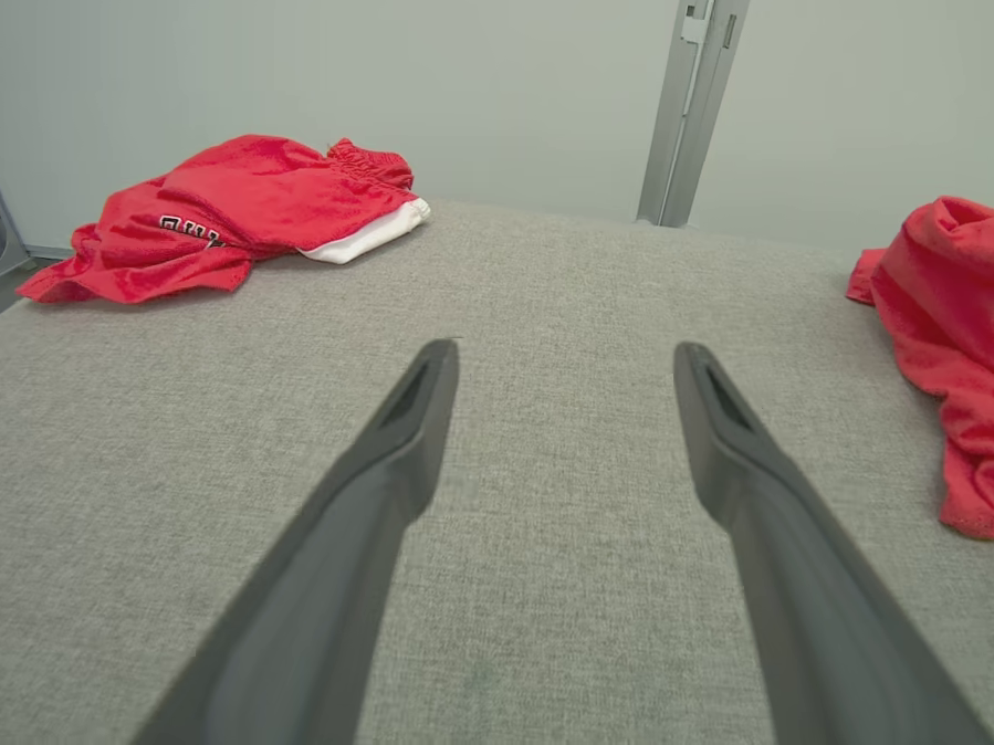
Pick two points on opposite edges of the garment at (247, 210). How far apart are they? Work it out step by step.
Actual size ≈ 23.4 cm
Opposite edges: (75, 252), (410, 171)
Size in the image = sqrt((410 - 75)^2 + (252 - 171)^2) = 345 px
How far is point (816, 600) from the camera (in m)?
0.058
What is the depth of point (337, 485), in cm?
7.1
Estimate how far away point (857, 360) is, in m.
0.291
